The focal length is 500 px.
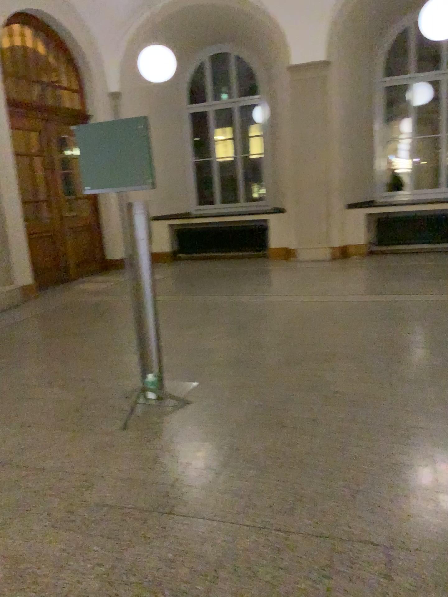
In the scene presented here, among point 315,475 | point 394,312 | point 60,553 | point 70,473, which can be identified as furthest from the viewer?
point 394,312

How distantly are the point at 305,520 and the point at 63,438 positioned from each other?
155cm

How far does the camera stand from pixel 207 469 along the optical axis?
2504mm

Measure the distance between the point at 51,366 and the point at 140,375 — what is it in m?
1.19

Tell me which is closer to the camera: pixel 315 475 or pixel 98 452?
pixel 315 475

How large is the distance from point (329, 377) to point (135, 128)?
2.12 m

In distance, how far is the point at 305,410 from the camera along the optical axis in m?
3.06

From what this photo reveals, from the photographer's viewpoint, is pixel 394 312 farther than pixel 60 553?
Yes

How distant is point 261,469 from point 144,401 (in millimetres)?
1129

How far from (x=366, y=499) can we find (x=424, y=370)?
1633 mm

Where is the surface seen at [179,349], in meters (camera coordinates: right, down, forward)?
(-0.39, 0.52, 4.43)

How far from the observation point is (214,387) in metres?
3.54

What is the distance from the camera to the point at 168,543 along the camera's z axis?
78.5 inches

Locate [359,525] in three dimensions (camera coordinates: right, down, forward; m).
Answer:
(0.55, 0.95, 2.02)

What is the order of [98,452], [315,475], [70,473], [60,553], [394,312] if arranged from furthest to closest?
[394,312] → [98,452] → [70,473] → [315,475] → [60,553]

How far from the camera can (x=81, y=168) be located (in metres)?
3.05

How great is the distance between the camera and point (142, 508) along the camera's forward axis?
222 cm

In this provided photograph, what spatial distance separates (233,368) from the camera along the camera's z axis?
3.88m

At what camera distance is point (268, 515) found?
2117mm

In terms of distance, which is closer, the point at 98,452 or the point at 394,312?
the point at 98,452

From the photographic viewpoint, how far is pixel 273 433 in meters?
2.81

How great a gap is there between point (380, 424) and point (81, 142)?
94.7 inches

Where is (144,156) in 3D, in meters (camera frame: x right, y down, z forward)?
(-0.46, -0.79, 2.89)
